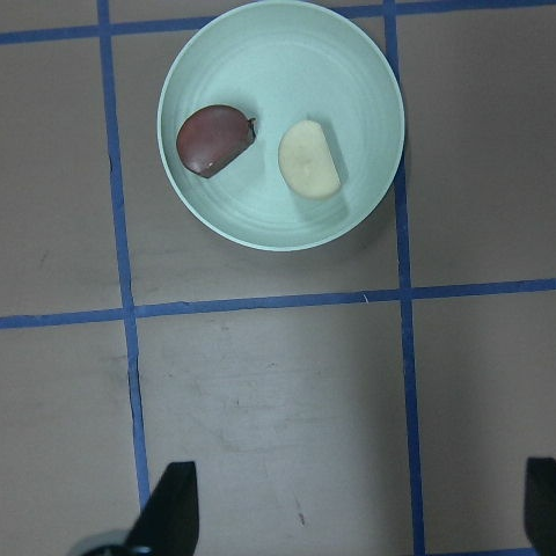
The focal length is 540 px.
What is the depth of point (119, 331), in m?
0.47
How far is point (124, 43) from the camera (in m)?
0.46
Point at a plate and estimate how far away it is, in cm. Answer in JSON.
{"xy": [287, 63], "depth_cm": 45.1}
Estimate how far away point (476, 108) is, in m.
0.46
